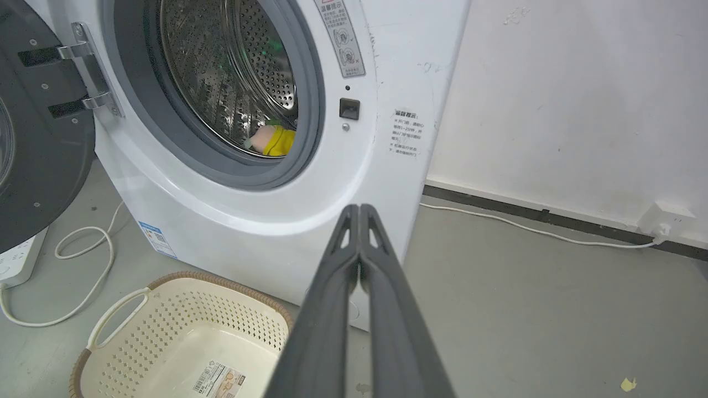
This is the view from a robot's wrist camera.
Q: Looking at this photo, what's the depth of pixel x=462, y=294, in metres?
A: Roughly 0.663 m.
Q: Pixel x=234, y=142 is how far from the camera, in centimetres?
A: Estimated at 53.5 cm.
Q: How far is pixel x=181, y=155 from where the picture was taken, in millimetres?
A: 452 mm from the camera.
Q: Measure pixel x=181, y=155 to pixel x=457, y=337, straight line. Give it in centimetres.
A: I'd say 65.2 cm.
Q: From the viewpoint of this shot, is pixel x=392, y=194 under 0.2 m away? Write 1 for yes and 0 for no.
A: 0
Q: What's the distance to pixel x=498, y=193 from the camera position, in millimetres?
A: Estimated at 845 mm.
